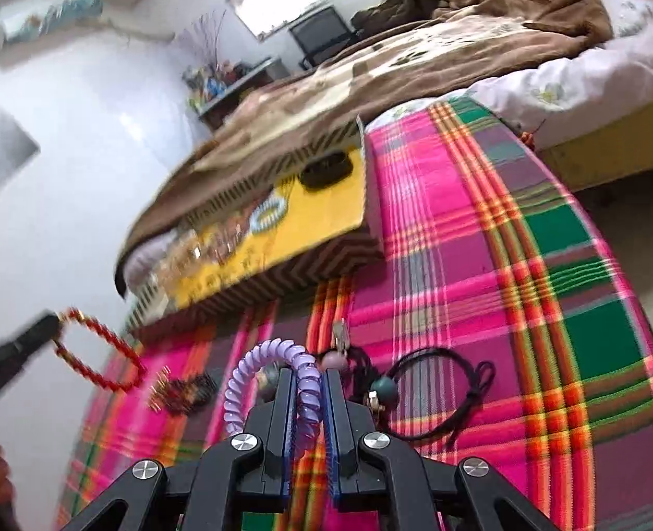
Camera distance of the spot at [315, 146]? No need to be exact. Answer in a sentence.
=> Relative to the camera, the spot at [315, 146] sits at a depth of 40 centimetres.
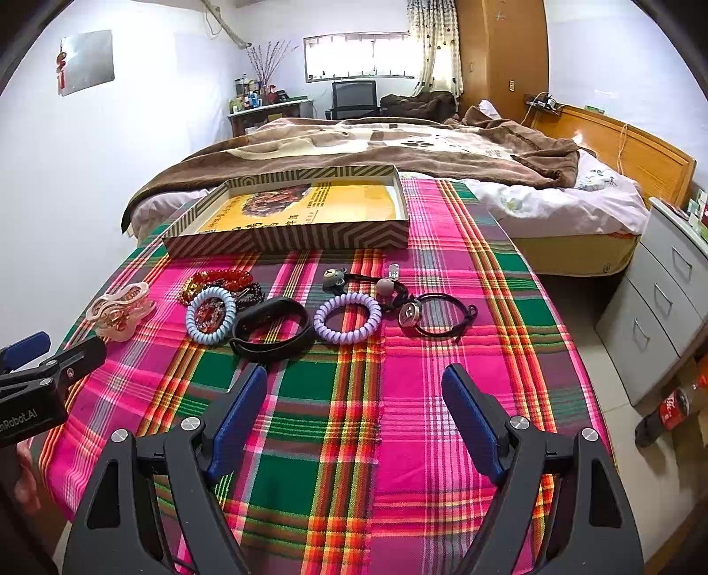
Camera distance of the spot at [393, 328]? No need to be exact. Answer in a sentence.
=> Relative to the camera, the spot at [393, 328] sits at a depth of 21 centimetres.
